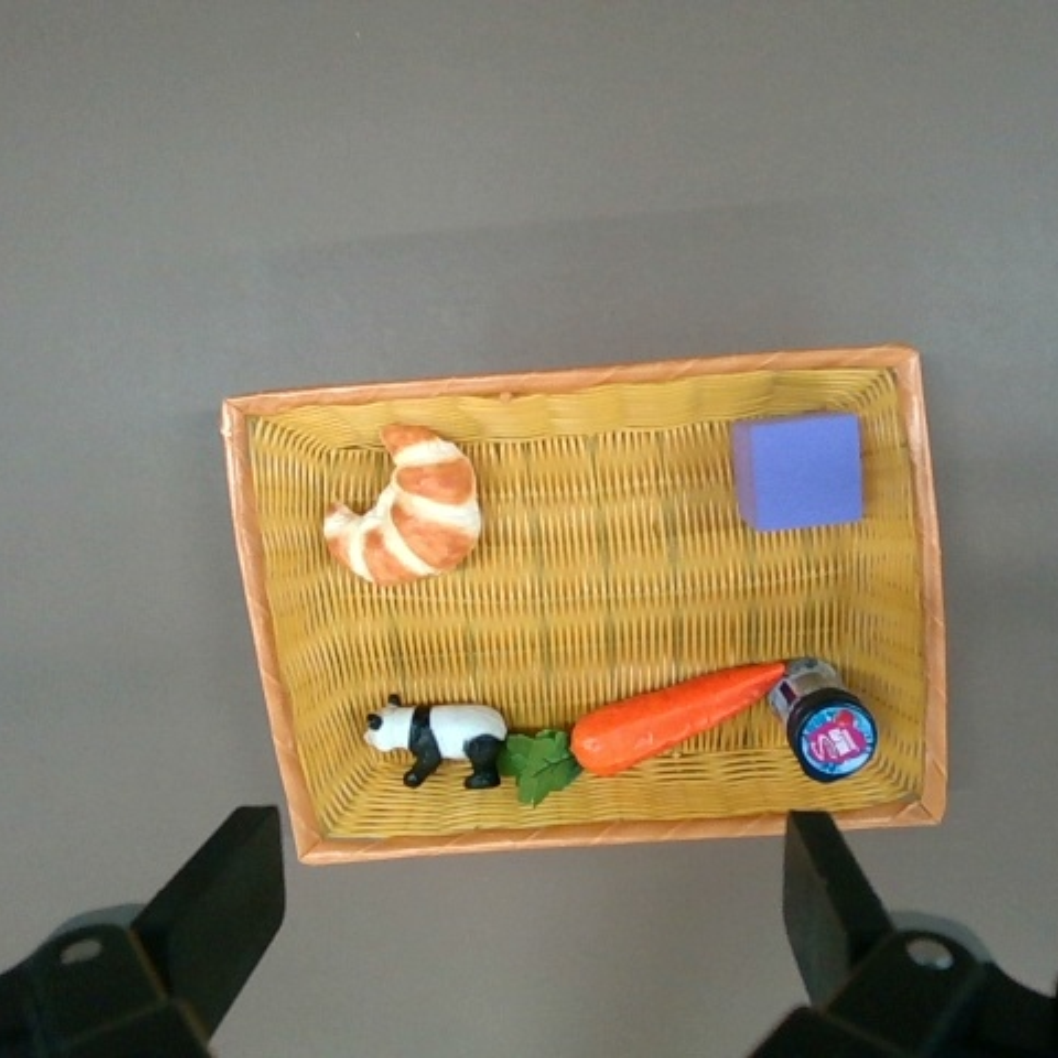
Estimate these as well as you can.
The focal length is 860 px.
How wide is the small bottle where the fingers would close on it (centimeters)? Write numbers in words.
Four centimetres.
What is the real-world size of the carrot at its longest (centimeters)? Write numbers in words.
Fourteen centimetres.
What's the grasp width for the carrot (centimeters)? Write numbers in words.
Three centimetres.
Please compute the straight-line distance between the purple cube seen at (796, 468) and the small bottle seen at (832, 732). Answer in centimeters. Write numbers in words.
Fifteen centimetres.
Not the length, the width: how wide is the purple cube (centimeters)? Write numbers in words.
Seven centimetres.
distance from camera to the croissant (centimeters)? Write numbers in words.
Fifty centimetres.
